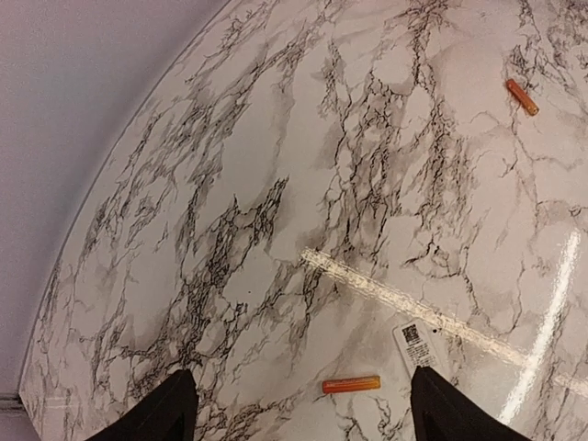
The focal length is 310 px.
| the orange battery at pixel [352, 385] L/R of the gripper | right |
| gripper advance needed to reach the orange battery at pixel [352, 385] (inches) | 3.0 |
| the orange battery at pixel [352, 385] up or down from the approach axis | down |
